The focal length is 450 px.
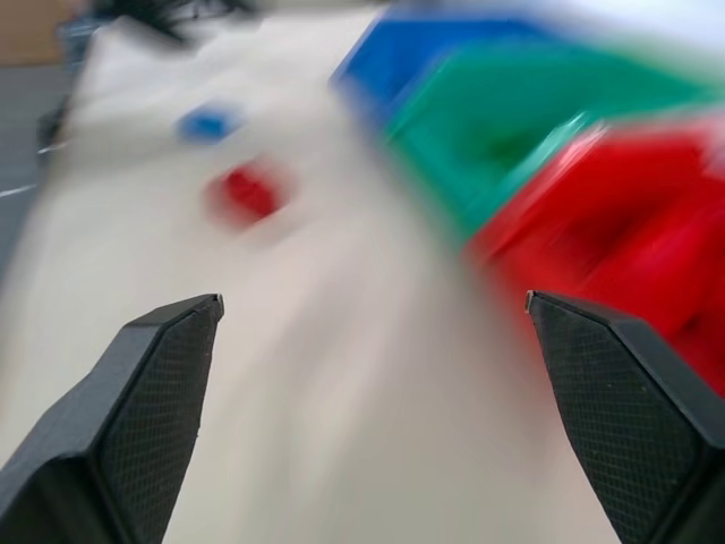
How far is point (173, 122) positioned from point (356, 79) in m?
0.161

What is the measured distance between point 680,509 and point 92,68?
0.583m

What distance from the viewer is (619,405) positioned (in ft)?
0.229

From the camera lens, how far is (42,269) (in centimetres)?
23.7

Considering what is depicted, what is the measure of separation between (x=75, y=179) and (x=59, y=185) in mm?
11

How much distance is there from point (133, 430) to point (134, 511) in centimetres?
1.1

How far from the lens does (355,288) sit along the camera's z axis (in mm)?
232

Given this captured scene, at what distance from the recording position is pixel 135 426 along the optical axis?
61mm

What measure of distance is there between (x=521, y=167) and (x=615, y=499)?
15.2 cm

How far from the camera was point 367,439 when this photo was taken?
0.169 metres

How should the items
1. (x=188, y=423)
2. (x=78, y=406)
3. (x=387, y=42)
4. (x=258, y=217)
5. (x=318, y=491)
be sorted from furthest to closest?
(x=387, y=42), (x=258, y=217), (x=318, y=491), (x=188, y=423), (x=78, y=406)

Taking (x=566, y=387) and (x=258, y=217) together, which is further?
(x=258, y=217)

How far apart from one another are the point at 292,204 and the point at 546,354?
22.2 centimetres

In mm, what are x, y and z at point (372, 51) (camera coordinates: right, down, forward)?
(13, -176, 361)

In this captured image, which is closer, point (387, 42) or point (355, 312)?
point (355, 312)

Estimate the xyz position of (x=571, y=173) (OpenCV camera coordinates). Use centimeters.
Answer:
(8.7, -3.9, 18.0)

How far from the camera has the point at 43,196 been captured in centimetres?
29.4

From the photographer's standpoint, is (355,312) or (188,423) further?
(355,312)

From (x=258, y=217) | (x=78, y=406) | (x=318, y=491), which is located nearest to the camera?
(x=78, y=406)

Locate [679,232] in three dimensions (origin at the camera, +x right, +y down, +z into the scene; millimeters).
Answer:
(124, -14, 171)

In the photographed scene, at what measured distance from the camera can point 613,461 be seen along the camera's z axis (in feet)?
0.233

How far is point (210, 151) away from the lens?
347 mm

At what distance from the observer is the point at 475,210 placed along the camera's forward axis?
0.684ft
